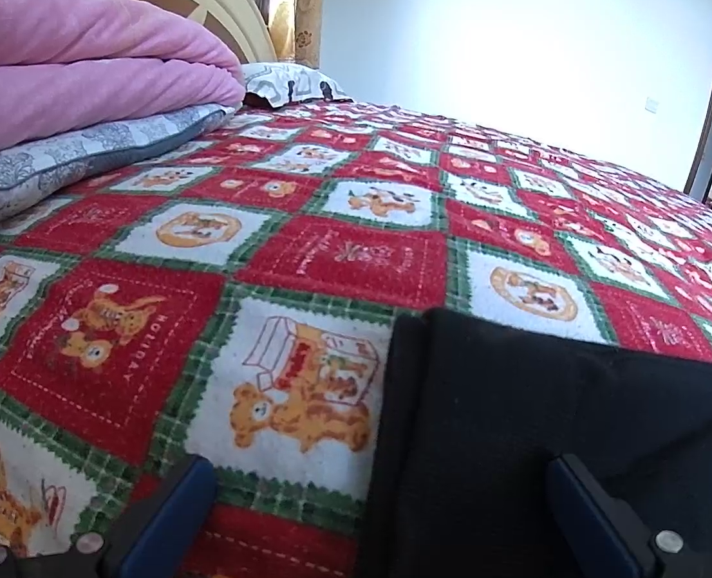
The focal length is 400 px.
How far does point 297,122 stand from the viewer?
577 mm

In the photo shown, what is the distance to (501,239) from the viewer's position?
0.770 ft

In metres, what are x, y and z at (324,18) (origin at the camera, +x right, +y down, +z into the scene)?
(-0.194, -1.513, 1.806)

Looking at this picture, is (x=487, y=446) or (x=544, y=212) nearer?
(x=487, y=446)

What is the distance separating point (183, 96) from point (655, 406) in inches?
20.46

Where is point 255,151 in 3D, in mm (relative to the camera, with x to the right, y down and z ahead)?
(-113, -156, 415)

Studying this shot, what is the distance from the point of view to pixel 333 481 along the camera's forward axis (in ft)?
0.312

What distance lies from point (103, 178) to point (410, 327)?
0.322 m

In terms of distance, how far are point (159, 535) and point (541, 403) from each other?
4.16 inches

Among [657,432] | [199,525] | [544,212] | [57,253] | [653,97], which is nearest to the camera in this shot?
[199,525]

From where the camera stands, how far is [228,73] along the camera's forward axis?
0.492 metres

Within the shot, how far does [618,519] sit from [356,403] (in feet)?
0.263

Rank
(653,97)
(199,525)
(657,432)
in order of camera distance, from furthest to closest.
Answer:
(653,97)
(657,432)
(199,525)

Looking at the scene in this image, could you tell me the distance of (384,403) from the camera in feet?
0.356

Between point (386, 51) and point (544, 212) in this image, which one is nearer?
point (544, 212)

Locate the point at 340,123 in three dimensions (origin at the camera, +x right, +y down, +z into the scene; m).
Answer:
(-0.031, -0.301, 0.669)

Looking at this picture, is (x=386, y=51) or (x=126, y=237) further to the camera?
(x=386, y=51)

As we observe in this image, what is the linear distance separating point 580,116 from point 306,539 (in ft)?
7.758

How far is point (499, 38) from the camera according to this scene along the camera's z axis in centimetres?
169.7

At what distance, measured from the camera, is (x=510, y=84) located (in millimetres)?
1816

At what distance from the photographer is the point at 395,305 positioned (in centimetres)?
15.7

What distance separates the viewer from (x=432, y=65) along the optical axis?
73.11 inches

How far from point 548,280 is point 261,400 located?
0.541 feet
